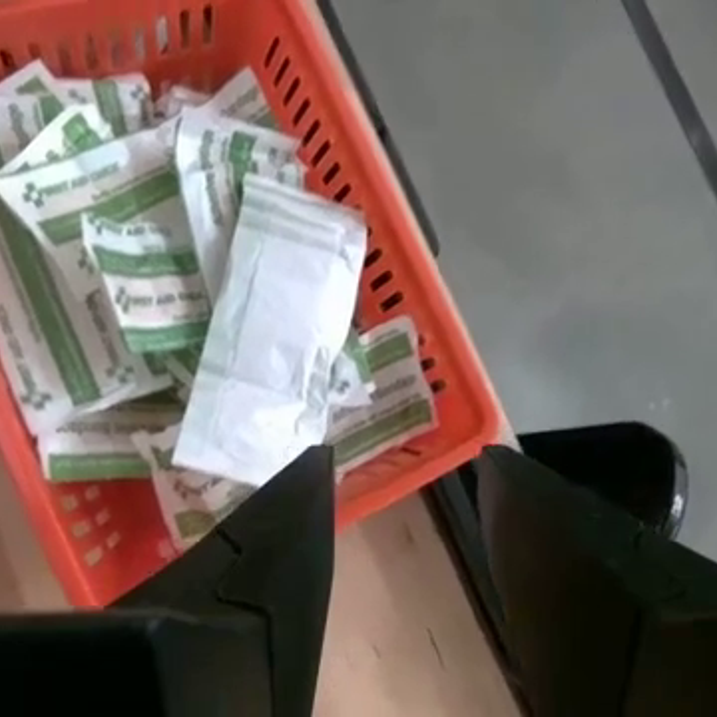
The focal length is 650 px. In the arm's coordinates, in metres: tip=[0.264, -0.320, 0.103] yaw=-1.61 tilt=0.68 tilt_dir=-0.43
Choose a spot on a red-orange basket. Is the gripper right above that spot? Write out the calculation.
Red-orange basket: pixel (363, 200)
Spot straight below the gripper: (285, 494)
Offset right in the picture ≈ 0.009 m
Offset up in the picture ≈ 0.079 m
Picture right, in the arm's axes = (cos(yaw), sin(yaw)) = (cos(-1.61), sin(-1.61)) = (-0.039, -0.999)
Picture up, in the arm's axes = (-sin(yaw), cos(yaw)) = (0.999, -0.039)
Move = offset right * picture right + offset up * picture up = 0.009 * (-0.039, -0.999) + 0.079 * (0.999, -0.039) = (0.079, -0.012) m
Goal = tip + move = (0.264, -0.320) + (0.079, -0.012) = (0.343, -0.332) m
Distance to move = sqrt(0.079^2 + (-0.012)^2) = 0.080 m
Lined up (within 0.02 m)? 0.080 >= 0.02, so no
